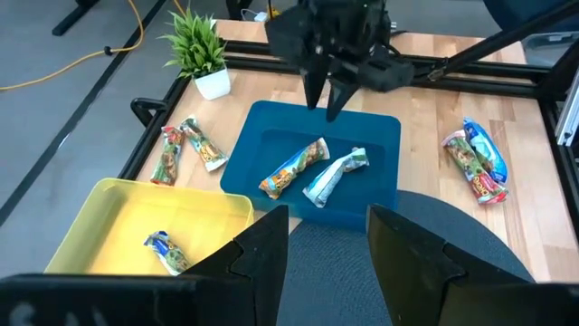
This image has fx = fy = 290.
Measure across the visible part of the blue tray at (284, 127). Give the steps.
Physical span ≈ 19.3 cm
Opposite edges: (305, 219), (319, 107)
Span in pixels = sqrt((319 - 305)^2 + (219 - 107)^2) = 113 px
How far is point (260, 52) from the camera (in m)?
0.680
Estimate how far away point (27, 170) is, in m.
1.655
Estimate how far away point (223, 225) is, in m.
0.472
